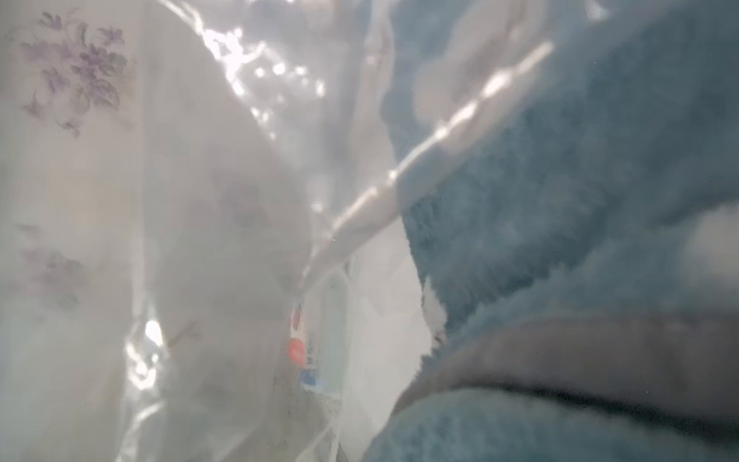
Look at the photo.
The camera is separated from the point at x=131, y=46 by 0.47 m.
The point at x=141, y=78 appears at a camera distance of 0.48 m.
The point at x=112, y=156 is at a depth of 0.49 m.
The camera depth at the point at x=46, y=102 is 0.45 m.
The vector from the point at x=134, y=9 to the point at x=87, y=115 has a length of 0.11 m.
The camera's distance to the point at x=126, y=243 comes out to 0.52 m.
